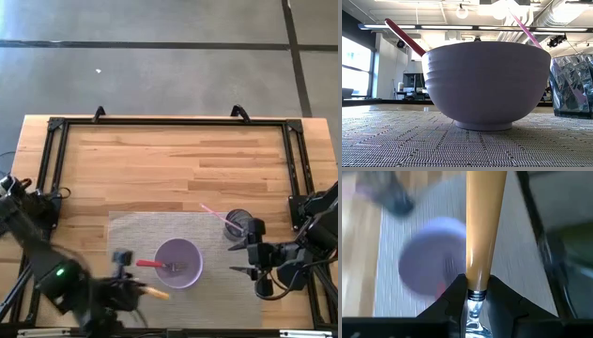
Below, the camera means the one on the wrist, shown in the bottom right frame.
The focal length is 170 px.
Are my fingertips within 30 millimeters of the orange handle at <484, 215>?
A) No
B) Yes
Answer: A) No
